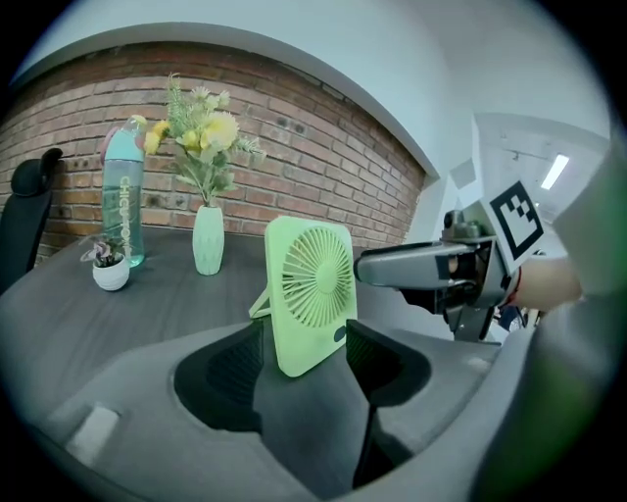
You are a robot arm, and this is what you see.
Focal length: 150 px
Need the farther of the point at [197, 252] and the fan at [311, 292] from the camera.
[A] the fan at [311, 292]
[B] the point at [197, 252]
[B]

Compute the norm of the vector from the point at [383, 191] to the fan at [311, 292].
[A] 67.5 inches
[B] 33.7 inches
[B]

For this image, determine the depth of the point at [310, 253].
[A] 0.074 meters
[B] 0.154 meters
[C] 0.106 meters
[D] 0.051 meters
[B]

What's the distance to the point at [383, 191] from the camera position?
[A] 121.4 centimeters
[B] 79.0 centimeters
[B]

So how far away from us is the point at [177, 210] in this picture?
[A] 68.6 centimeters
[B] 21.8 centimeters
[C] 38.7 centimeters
[C]

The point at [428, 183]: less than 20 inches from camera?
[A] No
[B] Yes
[A]

